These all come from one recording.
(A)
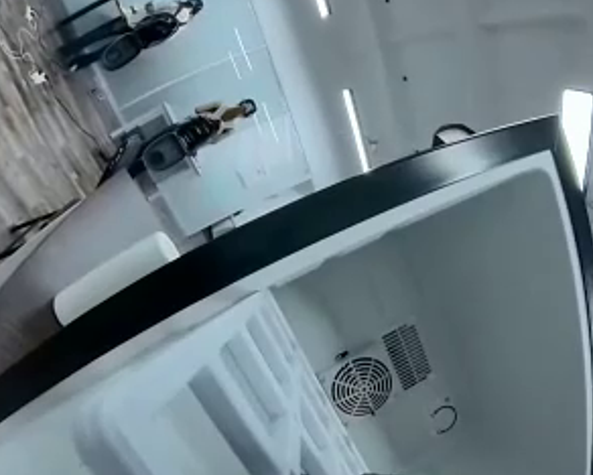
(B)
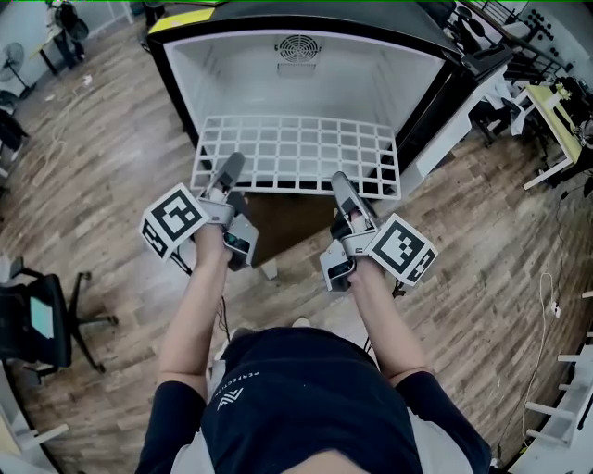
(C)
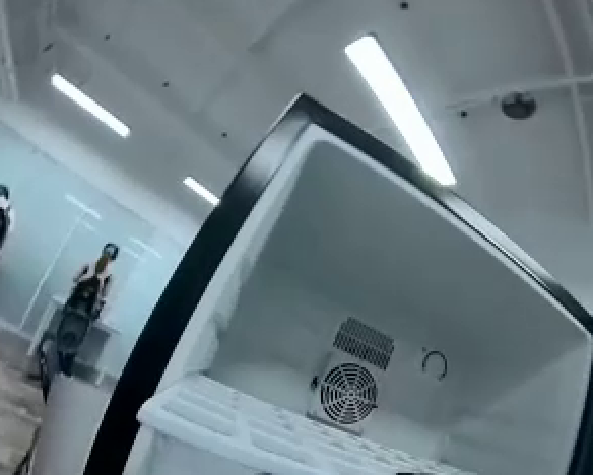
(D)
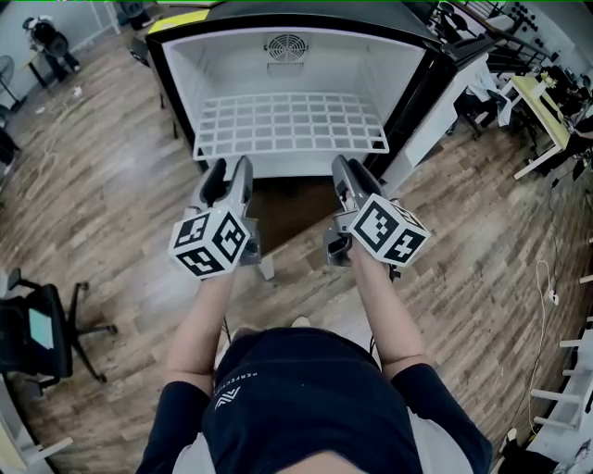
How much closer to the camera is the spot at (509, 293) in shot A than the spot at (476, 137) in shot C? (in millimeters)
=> 1980
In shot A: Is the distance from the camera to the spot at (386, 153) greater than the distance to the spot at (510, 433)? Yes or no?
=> yes
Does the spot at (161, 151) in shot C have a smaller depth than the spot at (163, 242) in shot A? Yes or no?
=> no
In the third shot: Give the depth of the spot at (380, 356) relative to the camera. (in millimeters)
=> 379
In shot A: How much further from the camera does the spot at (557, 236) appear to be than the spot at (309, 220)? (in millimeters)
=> 28
